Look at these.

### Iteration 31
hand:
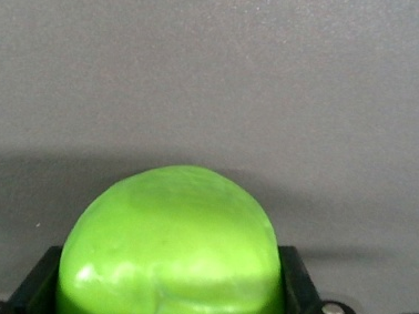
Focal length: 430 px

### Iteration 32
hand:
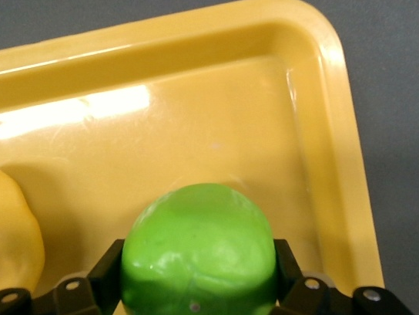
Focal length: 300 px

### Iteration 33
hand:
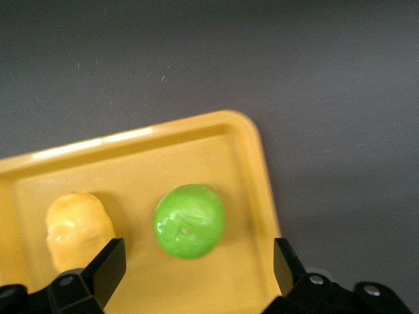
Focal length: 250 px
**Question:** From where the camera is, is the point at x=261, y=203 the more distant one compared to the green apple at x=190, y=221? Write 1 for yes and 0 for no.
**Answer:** 1

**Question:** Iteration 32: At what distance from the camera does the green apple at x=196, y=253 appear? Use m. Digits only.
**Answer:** 0.123

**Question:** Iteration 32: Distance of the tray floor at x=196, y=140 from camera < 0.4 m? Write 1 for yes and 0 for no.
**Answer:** 1

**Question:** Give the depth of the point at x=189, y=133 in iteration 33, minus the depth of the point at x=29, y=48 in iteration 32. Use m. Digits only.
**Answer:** 0.123

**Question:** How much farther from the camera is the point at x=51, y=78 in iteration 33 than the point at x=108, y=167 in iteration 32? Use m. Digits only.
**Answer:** 0.111

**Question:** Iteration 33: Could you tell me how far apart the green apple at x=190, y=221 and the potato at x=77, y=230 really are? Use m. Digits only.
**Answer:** 0.108

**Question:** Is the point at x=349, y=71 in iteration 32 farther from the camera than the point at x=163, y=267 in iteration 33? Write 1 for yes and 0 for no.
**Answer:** 0

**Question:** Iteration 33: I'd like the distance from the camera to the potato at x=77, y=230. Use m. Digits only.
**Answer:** 0.237

